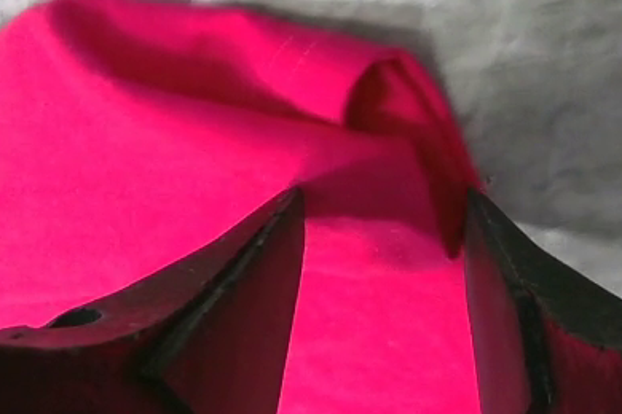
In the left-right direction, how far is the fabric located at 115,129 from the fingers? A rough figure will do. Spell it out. left by seventy-eight millimetres
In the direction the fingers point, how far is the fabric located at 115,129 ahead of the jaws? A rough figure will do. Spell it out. thirty-three millimetres
